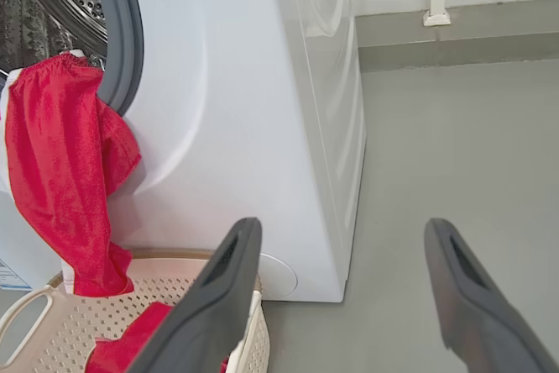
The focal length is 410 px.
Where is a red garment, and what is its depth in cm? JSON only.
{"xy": [63, 145], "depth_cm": 39.8}
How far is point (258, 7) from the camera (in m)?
0.31
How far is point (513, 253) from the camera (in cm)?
60.0
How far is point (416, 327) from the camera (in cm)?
53.3
